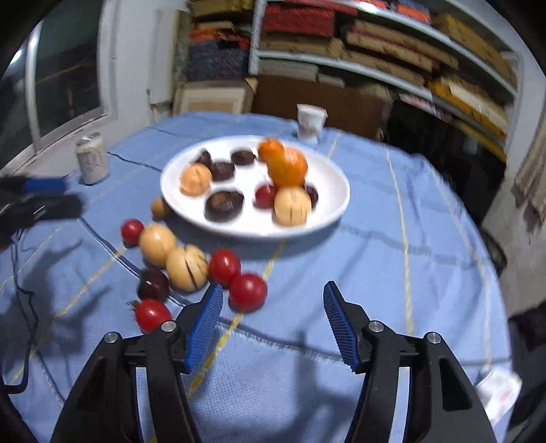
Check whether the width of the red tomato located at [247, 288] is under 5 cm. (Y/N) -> Y
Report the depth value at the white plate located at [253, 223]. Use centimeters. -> 23.7 cm
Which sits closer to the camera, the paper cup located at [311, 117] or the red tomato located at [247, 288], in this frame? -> The red tomato
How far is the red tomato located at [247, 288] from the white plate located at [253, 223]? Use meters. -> 0.095 m
